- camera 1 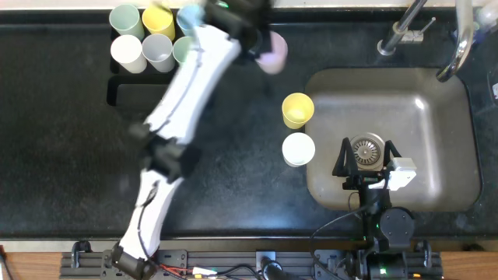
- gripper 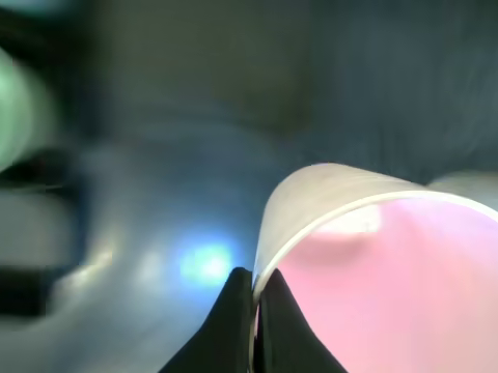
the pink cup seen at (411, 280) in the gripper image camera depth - 12.7 cm
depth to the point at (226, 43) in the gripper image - 25.0 cm
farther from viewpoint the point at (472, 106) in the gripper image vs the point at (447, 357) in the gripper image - The point at (472, 106) in the gripper image
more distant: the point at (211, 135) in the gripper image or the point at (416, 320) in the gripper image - The point at (211, 135) in the gripper image
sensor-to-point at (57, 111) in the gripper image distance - 23.2 cm
